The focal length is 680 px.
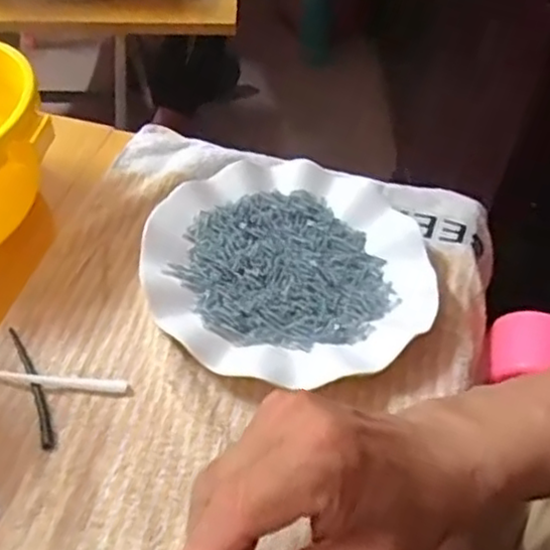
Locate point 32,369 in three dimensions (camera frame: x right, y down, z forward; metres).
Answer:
(-0.147, 0.057, 0.412)

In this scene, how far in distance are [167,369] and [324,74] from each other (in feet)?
3.57

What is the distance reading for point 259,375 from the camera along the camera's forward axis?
0.40 metres

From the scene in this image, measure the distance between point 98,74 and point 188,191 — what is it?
0.94m

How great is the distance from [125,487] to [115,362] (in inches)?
3.08

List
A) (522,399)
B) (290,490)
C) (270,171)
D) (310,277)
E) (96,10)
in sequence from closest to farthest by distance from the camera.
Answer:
(290,490) < (522,399) < (310,277) < (270,171) < (96,10)

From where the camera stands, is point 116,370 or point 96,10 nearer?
point 116,370

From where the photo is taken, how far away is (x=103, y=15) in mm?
707

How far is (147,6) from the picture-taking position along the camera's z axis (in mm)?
718

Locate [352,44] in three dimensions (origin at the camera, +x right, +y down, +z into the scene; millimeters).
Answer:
(153, -455, 1336)

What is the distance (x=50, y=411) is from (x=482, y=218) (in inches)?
13.20

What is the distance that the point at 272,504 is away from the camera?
0.887 ft

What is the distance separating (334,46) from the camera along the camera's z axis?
134.1 cm

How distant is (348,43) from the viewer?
52.65 inches

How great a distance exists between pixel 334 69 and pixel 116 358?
3.548 ft

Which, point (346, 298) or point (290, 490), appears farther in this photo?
point (346, 298)

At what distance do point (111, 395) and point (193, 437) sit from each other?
5.6cm

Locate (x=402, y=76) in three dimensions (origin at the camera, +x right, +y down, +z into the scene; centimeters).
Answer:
(26.3, -41.3, 142.0)

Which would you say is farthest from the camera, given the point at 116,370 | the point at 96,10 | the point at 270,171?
the point at 96,10

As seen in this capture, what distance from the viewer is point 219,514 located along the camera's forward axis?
0.28 metres

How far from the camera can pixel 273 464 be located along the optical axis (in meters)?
0.28

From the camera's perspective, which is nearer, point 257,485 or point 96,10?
point 257,485

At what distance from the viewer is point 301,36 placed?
132.6 centimetres
